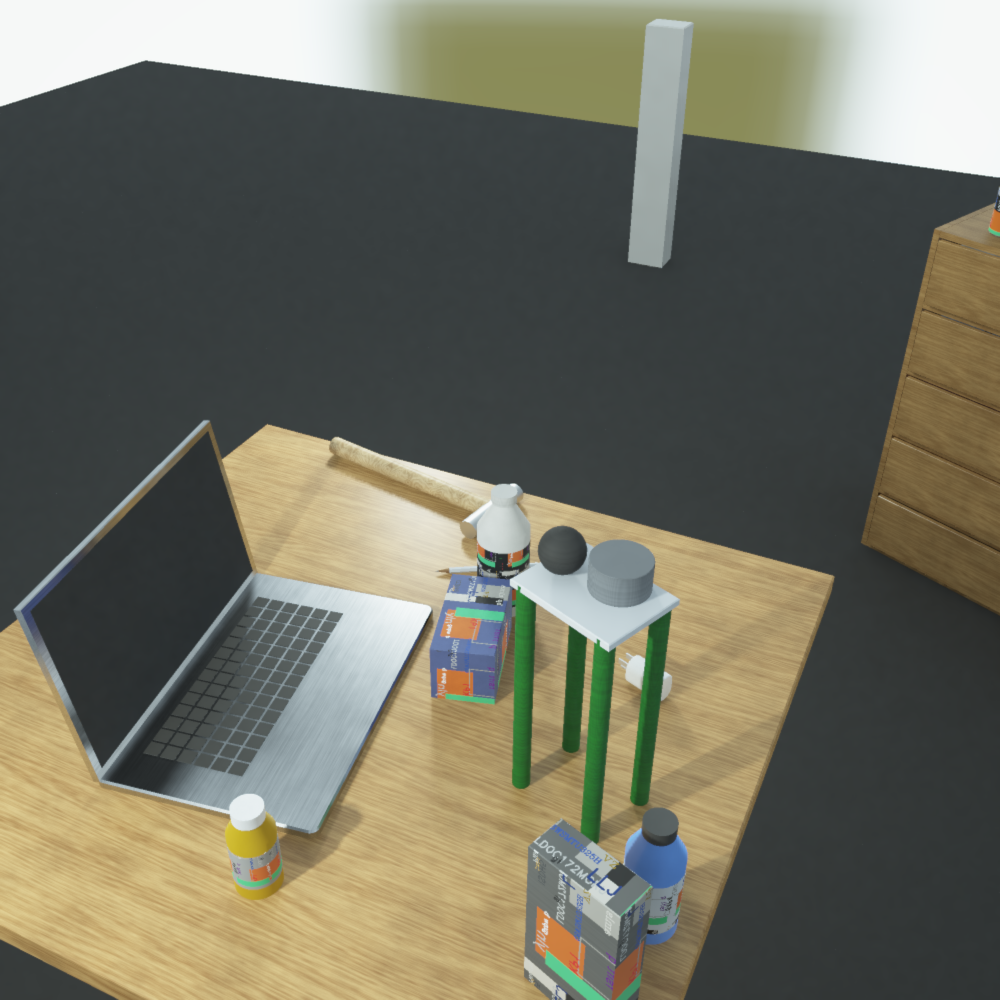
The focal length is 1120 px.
The depth at the bottle near 659,869 is 0.93 m.
Of the two, the box near 583,919 and the laptop near 212,655, the farther is the laptop.
Comparing how far the spot at 229,558 and the spot at 320,789 are from the camera, the nearer is the spot at 320,789.
The range from the camera to the ball near 562,550 is 0.97 m.
The estimated depth of the spot at 99,215 from the camera is 4.48 m.
